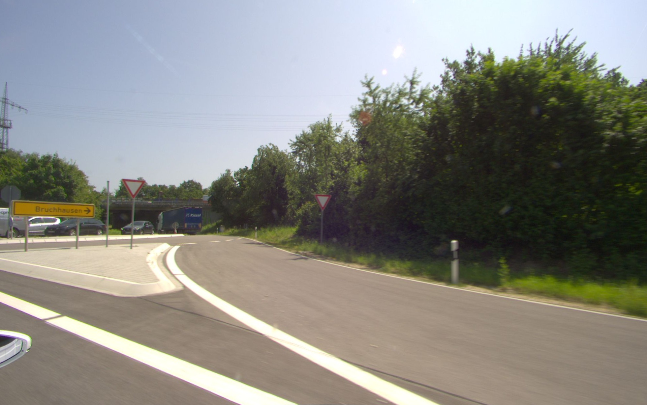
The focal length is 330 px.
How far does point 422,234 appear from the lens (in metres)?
16.1

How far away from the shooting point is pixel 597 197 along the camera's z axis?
10179 mm

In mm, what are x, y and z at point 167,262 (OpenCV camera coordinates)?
(-4891, 1626, 10386)

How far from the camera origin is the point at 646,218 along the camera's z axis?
8920 millimetres

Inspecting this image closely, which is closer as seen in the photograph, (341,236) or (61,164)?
(341,236)

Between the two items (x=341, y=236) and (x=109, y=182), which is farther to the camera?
(x=341, y=236)

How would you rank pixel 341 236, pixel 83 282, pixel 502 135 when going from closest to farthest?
pixel 83 282
pixel 502 135
pixel 341 236

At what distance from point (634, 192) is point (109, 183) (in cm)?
1812

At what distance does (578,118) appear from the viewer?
32.6ft

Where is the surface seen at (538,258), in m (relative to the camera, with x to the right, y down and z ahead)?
(7.10, 1.57, 10.92)

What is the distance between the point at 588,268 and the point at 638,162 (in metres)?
3.02

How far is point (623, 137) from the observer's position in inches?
342

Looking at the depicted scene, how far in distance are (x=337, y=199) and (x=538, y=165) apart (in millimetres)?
13136

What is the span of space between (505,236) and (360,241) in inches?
281

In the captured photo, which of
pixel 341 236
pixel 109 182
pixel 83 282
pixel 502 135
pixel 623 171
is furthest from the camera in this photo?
pixel 341 236

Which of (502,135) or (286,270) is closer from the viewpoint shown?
(286,270)

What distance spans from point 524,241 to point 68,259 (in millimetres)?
14584

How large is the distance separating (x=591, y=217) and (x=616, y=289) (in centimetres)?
432

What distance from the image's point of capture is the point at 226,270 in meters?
9.23

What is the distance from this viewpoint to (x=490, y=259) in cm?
1189

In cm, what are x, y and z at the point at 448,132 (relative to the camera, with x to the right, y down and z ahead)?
(553, -323, 1464)

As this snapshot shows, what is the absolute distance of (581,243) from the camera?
983cm

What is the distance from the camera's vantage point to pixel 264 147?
137 ft
